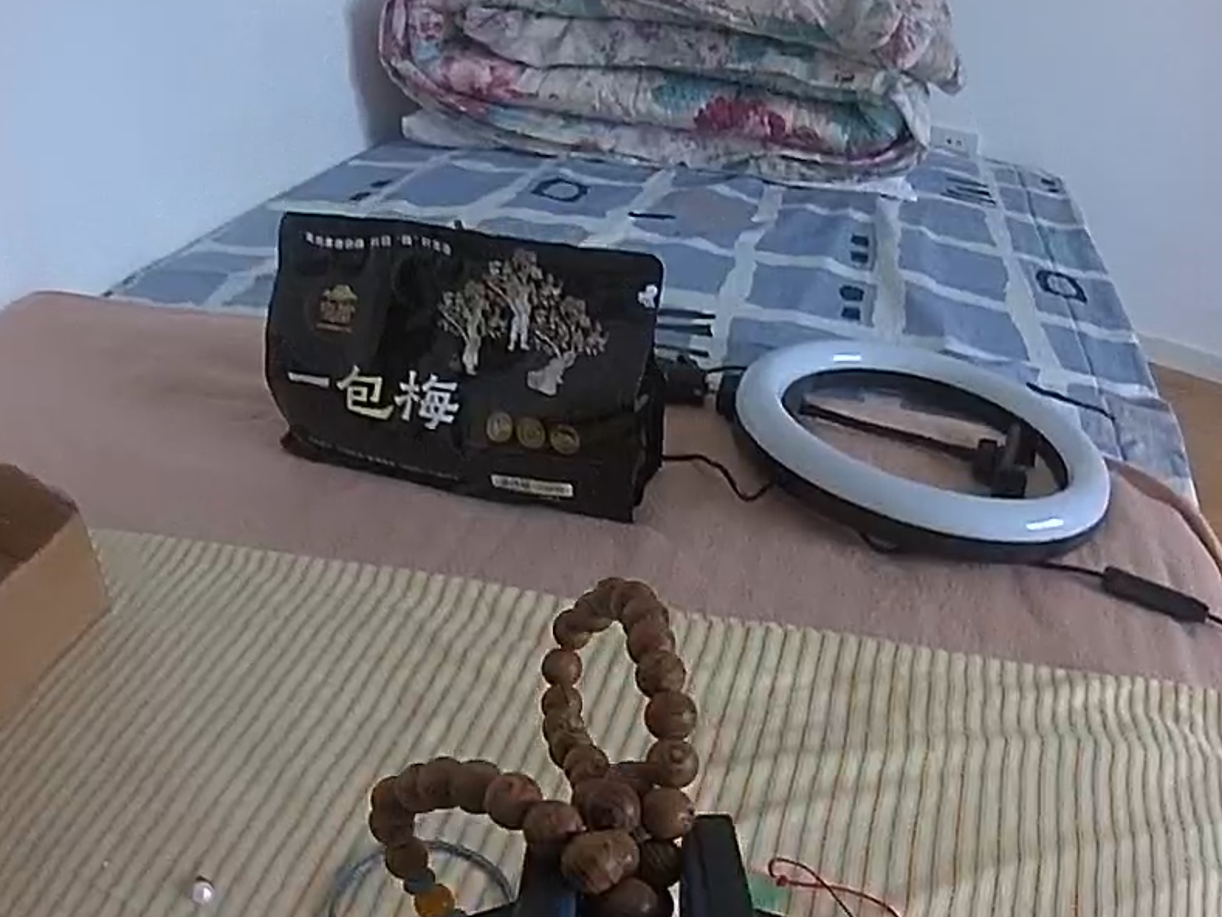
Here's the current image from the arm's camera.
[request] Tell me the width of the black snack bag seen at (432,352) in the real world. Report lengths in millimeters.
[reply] 146
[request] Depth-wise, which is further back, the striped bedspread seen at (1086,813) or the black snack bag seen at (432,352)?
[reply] black snack bag
